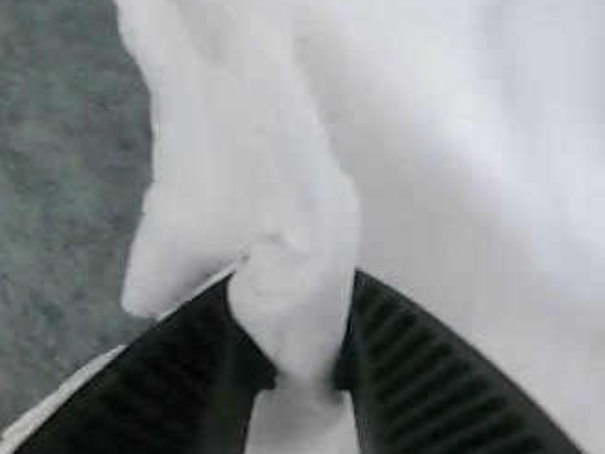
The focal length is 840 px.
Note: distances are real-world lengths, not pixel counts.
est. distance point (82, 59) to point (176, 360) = 69 mm
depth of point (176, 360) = 109 mm
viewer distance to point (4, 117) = 167 mm
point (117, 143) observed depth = 162 mm
